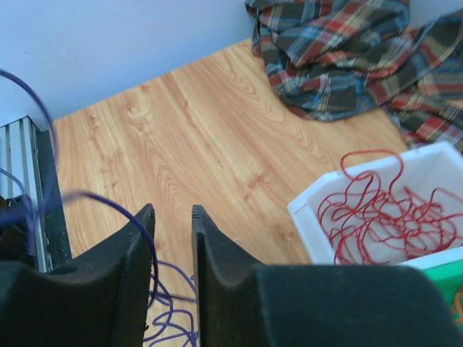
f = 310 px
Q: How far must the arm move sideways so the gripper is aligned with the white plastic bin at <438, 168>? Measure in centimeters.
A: 28.2 cm right
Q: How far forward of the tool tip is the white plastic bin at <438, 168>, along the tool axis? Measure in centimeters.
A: 14.1 cm
